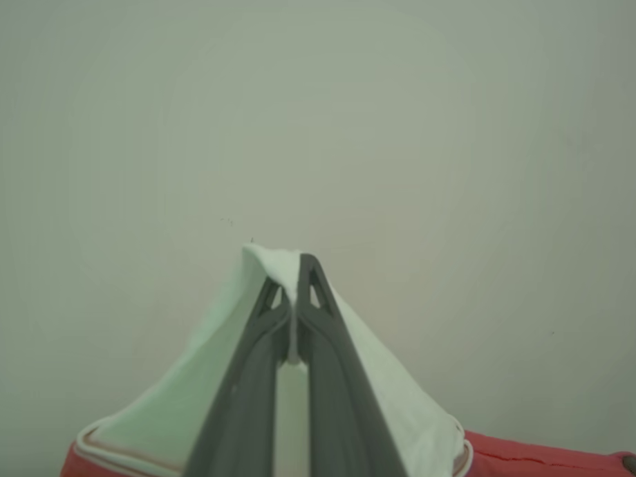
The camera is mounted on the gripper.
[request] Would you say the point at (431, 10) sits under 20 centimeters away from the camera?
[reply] no
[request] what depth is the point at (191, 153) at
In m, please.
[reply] Around 0.343 meters.
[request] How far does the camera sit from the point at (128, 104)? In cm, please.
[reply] Roughly 31.4 centimeters from the viewpoint.
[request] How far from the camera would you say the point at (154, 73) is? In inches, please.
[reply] The depth is 12.5 inches.
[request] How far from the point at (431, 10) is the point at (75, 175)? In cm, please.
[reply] Around 44.1 centimeters, point to point.
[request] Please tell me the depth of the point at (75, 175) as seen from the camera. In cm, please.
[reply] The camera is 30.5 centimeters from the point at (75, 175).
